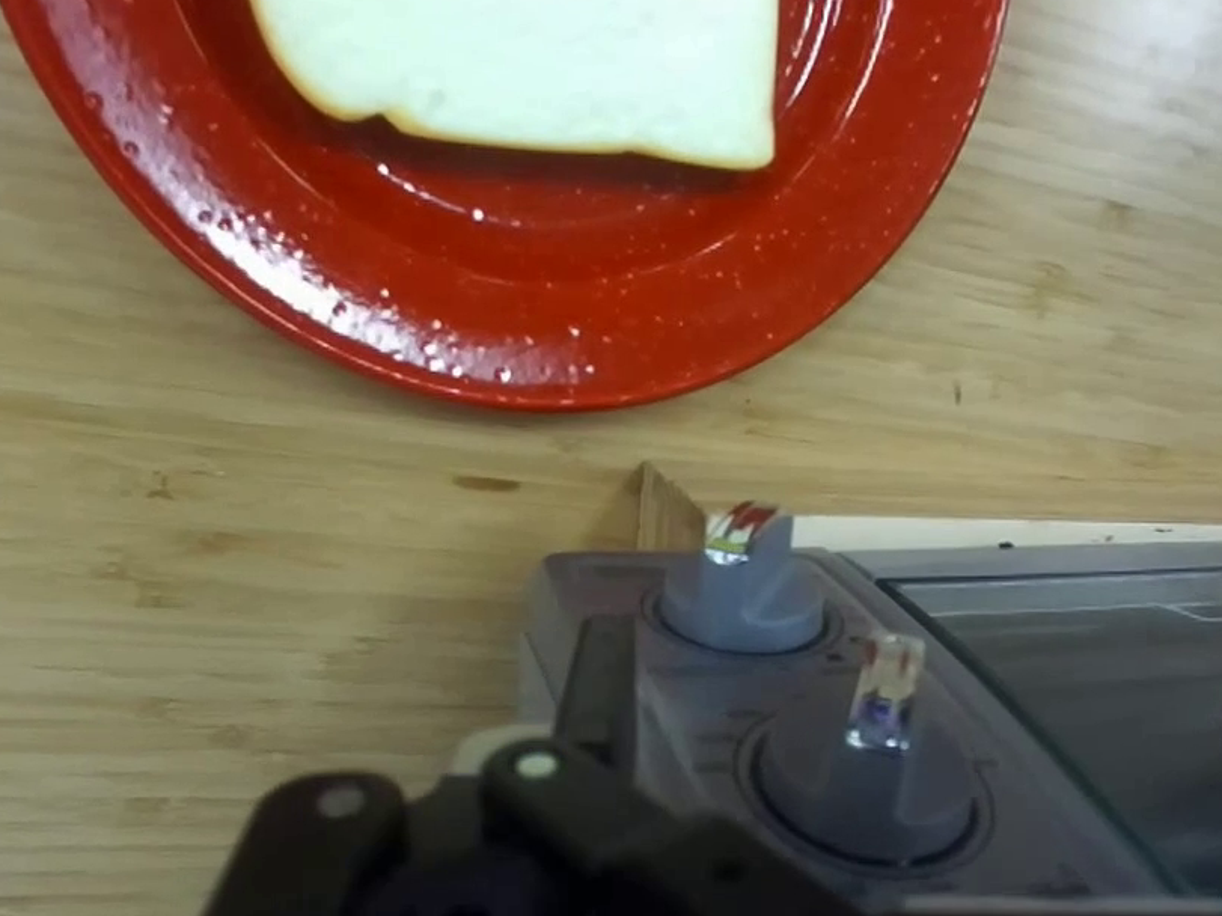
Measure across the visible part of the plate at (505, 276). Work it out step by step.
Actual size ≈ 21.3 cm
Edges: (118, 193), (934, 193)
Apparent size = 934 − 118 = 816 px
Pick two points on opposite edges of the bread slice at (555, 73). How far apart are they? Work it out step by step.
Actual size ≈ 12.3 cm
Edges: (285, 73), (775, 73)
Apparent size = 775 − 285 = 490 px
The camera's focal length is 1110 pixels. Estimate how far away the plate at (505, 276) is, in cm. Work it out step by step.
Distance = focal length × actual size / apparent size = 1110 × 21.3 / 816 = 29.0 cm
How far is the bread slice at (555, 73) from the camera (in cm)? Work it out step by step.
Distance = focal length × actual size / apparent size = 1110 × 12.3 / 490 = 27.9 cm
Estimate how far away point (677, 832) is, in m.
0.097
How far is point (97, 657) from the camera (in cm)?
30.2
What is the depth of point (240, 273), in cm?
26.7
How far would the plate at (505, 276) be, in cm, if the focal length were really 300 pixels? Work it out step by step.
Distance = focal length × actual size / apparent size = 300 × 21.3 / 816 = 7.8 cm
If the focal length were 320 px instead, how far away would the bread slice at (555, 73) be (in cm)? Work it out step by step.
Distance = focal length × actual size / apparent size = 320 × 12.3 / 490 = 8.0 cm
